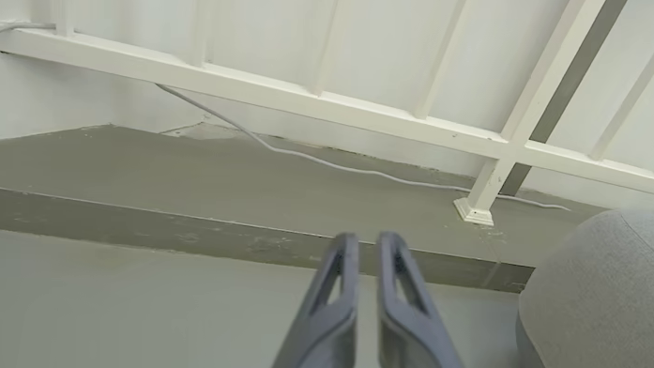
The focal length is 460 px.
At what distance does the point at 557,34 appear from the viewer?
0.779 metres

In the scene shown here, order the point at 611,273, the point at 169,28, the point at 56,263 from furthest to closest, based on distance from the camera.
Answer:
the point at 169,28 > the point at 56,263 > the point at 611,273

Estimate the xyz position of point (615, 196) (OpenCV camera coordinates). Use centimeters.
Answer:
(77.6, 3.2, 118.3)

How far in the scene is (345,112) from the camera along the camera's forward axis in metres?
0.779

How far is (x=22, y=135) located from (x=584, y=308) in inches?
34.90

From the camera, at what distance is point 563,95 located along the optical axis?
1.009 metres

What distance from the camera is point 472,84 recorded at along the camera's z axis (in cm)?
103.7

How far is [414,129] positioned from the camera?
0.811 metres

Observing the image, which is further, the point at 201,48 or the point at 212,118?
the point at 212,118

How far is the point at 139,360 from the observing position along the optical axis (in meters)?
0.568

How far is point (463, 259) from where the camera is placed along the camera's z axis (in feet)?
2.692

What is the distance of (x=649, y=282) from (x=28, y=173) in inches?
33.43

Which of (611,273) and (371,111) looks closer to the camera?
(611,273)

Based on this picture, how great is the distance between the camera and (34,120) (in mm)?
776

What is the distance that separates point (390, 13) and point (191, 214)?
544 millimetres

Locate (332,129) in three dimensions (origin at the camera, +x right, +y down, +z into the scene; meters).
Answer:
(0.014, -0.124, 1.052)

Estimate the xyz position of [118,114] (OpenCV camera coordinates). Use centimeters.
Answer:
(-39.1, -13.1, 88.7)

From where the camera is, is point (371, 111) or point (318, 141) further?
point (318, 141)

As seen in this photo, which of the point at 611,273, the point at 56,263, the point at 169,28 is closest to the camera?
the point at 611,273

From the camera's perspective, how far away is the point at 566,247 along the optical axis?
61.5cm

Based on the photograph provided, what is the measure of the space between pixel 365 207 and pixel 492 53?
45.6cm

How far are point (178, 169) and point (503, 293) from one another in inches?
25.72

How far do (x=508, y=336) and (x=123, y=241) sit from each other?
2.169 ft
